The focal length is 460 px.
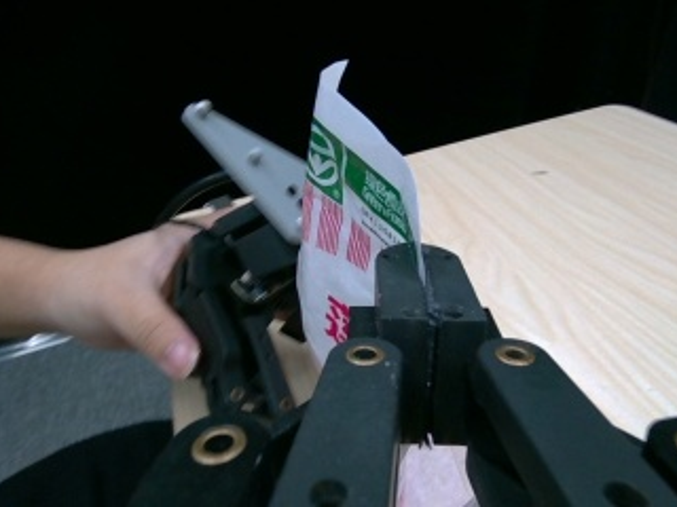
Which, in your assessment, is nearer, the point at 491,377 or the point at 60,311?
the point at 491,377

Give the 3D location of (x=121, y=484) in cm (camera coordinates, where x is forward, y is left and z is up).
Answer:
(36.8, 16.7, -18.0)

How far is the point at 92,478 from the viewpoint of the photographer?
1.229 ft

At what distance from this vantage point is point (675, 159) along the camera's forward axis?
1.506ft

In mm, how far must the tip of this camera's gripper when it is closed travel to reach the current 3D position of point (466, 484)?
167

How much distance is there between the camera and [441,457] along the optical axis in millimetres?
240

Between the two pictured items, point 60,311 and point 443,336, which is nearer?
point 443,336

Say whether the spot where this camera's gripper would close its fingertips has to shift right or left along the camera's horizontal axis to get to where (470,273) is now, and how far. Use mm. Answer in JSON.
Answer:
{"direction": "right", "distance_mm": 86}

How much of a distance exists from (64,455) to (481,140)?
0.526m

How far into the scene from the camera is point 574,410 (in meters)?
0.056

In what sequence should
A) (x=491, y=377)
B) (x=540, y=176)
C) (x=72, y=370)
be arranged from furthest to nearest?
(x=72, y=370) → (x=540, y=176) → (x=491, y=377)

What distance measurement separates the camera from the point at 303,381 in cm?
29.4

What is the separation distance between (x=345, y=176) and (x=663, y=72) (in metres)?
1.583

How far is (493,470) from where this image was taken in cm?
6.8

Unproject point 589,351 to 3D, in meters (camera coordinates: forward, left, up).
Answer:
(0.281, -0.160, -0.063)

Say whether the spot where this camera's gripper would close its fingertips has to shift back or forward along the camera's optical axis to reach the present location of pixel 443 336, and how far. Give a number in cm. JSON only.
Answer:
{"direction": "back", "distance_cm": 3.4}

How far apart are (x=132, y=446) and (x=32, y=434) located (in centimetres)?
85.3

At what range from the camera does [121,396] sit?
1.107 metres

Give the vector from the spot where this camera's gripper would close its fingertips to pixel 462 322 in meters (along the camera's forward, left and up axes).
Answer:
(-0.034, -0.004, -0.005)

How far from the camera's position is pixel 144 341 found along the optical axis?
212 mm

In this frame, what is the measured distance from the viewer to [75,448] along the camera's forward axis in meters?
0.401

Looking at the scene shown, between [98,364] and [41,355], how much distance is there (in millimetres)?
173

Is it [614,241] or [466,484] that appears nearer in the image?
[466,484]

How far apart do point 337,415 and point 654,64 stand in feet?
5.419

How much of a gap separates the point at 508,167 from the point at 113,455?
1.507 ft

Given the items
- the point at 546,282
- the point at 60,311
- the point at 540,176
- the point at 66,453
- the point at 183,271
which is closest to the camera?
the point at 183,271

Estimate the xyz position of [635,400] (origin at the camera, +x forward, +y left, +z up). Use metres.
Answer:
(0.249, -0.170, -0.084)
